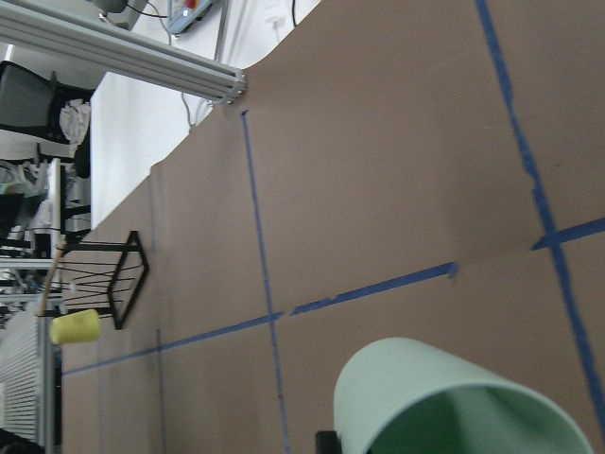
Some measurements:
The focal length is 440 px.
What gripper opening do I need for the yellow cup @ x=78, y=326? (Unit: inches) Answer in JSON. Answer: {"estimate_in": 2.6}
